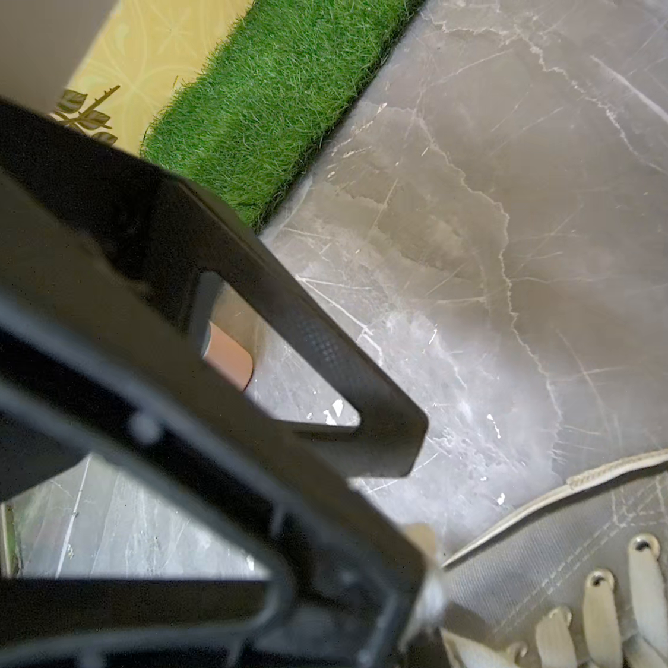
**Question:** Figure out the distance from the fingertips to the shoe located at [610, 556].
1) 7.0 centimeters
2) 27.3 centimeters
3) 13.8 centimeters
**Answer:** 1) 7.0 centimeters

